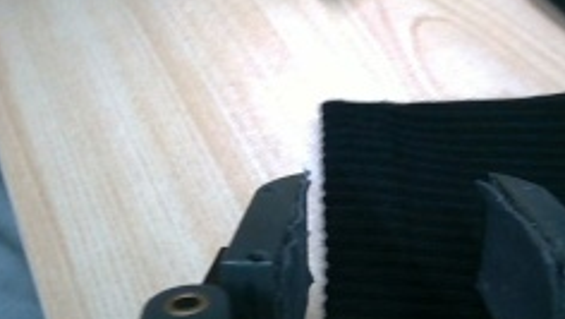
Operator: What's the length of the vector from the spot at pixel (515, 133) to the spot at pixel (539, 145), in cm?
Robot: 0.7 cm
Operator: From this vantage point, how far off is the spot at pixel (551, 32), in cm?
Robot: 14.9 cm
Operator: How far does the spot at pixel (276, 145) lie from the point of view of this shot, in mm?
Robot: 148 mm
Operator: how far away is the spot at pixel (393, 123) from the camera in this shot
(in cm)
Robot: 14.1 cm
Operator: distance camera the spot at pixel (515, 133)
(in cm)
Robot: 13.3 cm
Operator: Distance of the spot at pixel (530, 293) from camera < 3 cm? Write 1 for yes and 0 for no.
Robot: 0
